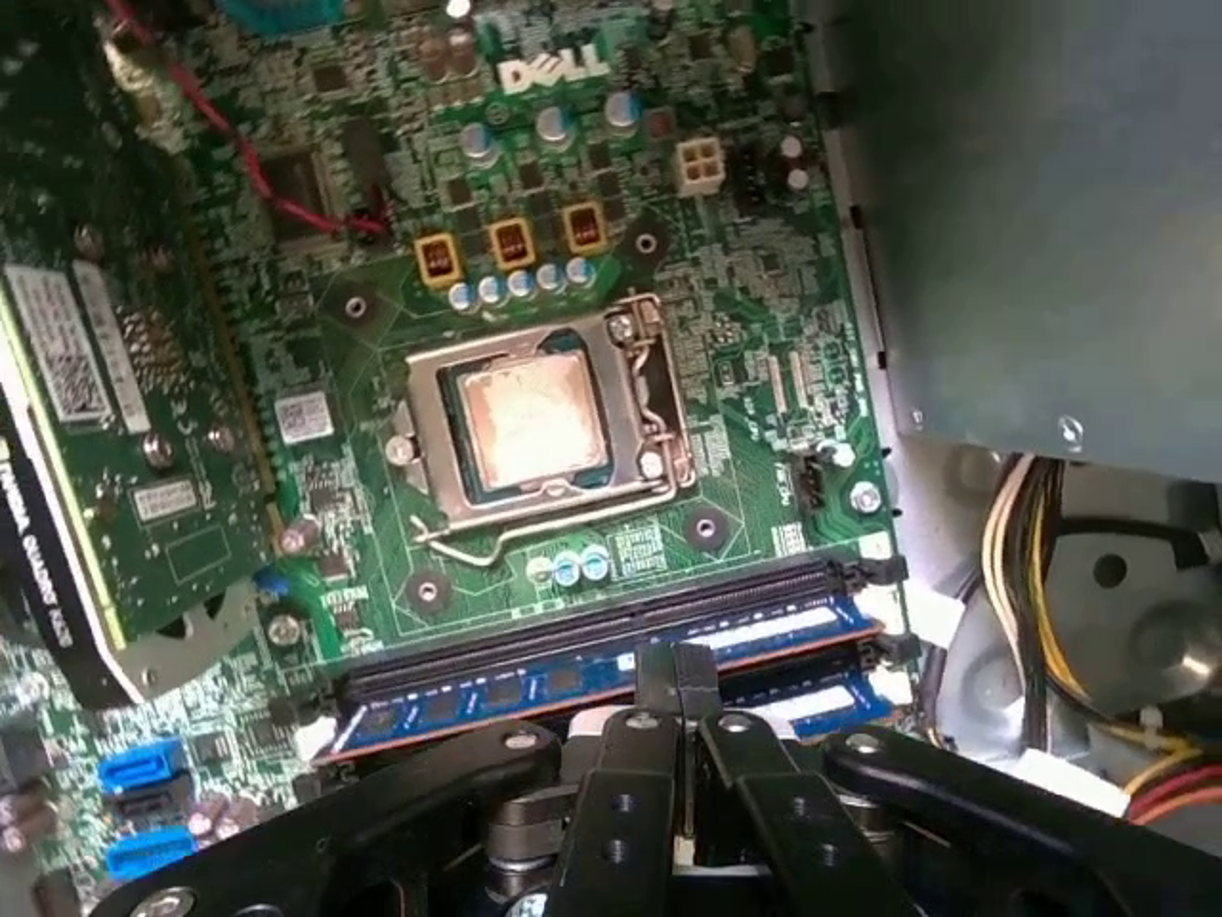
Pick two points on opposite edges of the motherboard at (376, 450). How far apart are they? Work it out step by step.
Actual span ≈ 18.2 cm
Opposite edges: (42, 450), (881, 450)
Span in the image = 881 - 42 = 839 px
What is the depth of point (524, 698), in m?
0.181
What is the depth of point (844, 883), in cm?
7.5
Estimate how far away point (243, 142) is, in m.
0.184
